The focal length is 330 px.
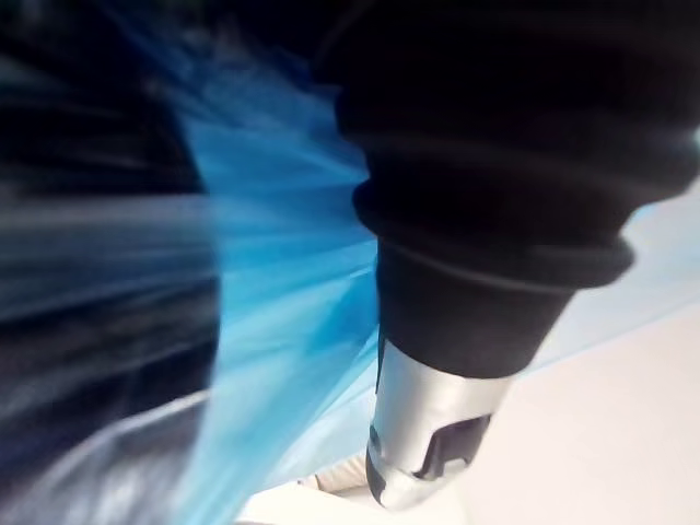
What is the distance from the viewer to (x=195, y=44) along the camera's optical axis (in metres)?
0.085

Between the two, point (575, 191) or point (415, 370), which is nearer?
point (575, 191)

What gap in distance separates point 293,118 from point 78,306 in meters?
0.100

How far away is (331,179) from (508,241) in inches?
2.94

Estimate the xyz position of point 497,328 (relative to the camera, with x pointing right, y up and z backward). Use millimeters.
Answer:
(29, -11, -69)

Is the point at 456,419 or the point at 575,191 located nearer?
the point at 575,191

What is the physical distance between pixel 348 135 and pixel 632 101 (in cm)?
4.6

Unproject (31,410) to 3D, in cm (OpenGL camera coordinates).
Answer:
(-11.9, -5.0, -12.0)

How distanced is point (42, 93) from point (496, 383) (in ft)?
0.442

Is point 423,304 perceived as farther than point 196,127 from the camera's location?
No

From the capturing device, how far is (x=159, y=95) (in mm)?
92

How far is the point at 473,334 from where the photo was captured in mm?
71

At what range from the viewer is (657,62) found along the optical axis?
0.044 metres

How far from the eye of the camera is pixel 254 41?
87mm

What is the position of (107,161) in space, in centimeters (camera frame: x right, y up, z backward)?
(-7.6, 3.4, -10.1)

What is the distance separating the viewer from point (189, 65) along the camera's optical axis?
88 millimetres

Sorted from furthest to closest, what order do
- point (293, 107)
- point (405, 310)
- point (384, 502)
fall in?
point (384, 502), point (293, 107), point (405, 310)

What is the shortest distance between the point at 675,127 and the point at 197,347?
0.161 metres

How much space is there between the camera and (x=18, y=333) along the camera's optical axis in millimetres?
110

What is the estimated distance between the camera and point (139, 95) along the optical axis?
0.091m

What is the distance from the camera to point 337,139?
0.108m

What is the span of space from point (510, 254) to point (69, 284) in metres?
0.135

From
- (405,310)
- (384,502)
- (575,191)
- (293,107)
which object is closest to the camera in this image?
(575,191)
